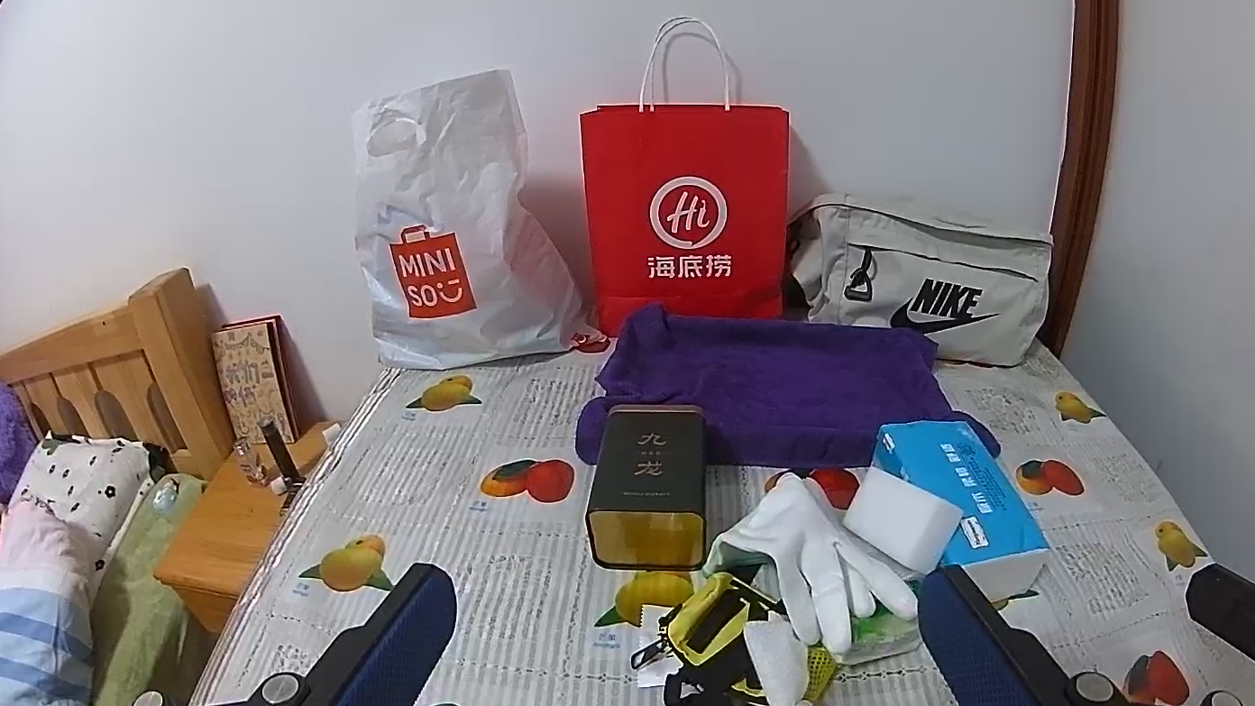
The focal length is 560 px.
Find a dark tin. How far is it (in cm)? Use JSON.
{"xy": [648, 497], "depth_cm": 36.4}
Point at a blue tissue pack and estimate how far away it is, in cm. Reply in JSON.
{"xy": [964, 491], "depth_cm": 36.9}
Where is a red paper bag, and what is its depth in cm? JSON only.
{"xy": [685, 218], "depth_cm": 59.1}
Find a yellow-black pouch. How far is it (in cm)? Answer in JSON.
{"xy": [712, 632], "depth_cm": 32.2}
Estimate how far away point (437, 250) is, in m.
0.50
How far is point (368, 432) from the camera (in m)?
0.51
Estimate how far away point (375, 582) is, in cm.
36.2
